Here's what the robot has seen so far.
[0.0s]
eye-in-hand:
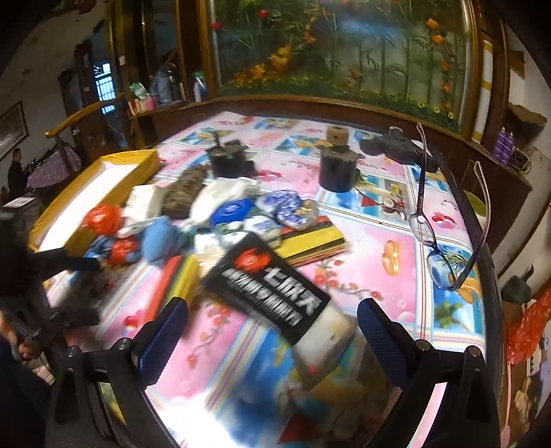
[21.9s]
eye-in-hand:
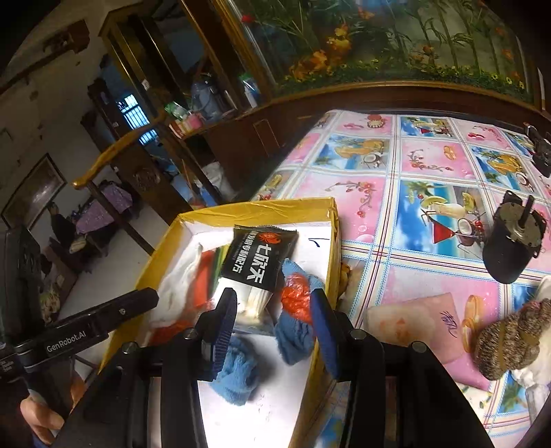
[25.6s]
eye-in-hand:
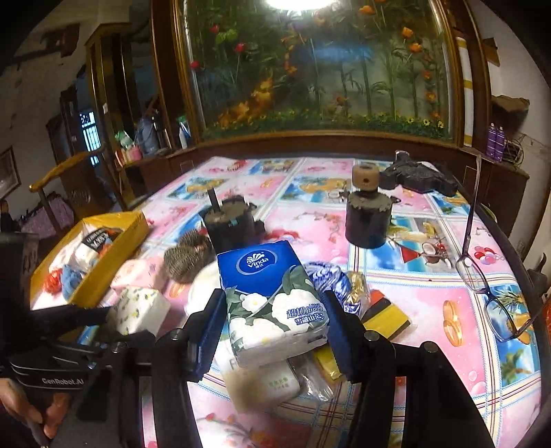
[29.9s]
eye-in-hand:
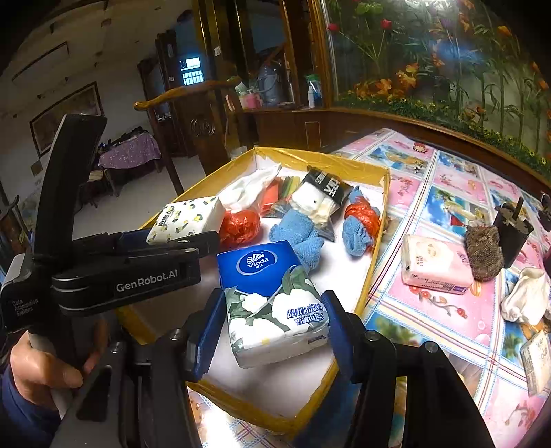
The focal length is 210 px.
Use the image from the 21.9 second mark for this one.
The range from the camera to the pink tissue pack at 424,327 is 11.3 centimeters.
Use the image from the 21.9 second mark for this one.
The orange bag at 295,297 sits 16.3 centimeters from the camera.
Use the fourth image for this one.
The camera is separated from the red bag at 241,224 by 20.9 centimeters.
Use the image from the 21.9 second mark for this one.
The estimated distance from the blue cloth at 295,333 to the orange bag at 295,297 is 2.9 centimeters.
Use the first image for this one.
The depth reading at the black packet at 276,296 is 15.6 centimeters.
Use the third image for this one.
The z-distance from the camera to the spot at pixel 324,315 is 10.0 centimeters.
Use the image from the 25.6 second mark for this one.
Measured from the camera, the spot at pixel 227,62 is 104.8 centimeters away.
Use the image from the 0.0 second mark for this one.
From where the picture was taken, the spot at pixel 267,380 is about 13.9 centimeters away.
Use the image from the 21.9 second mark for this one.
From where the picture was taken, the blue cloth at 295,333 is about 14.8 centimeters away.
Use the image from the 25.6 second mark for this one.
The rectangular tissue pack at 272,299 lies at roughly 10.7 centimeters from the camera.
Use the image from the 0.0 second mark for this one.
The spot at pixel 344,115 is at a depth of 107.5 centimeters.
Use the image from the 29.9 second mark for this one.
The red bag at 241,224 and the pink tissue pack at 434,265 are 19.2 centimeters apart.
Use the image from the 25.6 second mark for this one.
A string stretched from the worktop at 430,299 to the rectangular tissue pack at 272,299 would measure 17.5 centimeters.
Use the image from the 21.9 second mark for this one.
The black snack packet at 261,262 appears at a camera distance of 19.6 centimeters.
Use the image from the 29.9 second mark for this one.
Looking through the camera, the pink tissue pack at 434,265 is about 15.0 centimeters away.
